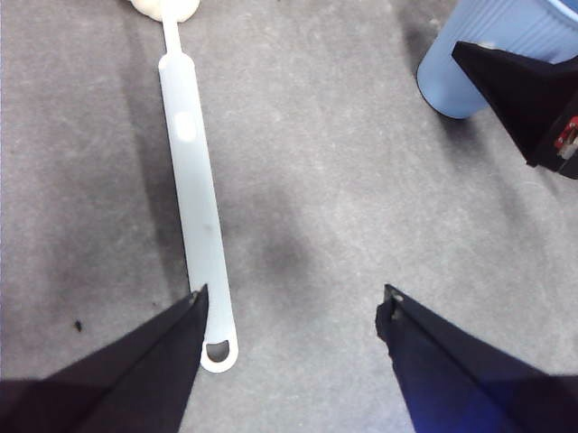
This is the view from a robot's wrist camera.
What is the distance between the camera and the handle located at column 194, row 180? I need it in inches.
Roughly 8.4in.
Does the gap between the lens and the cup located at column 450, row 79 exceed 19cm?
Yes.
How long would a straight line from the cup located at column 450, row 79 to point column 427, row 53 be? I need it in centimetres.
Somewhere around 3.4cm.
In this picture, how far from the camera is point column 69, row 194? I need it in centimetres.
It's roughly 20.2cm from the lens.
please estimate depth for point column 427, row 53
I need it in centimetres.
Close to 30.5cm.
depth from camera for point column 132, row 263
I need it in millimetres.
That's 202mm.
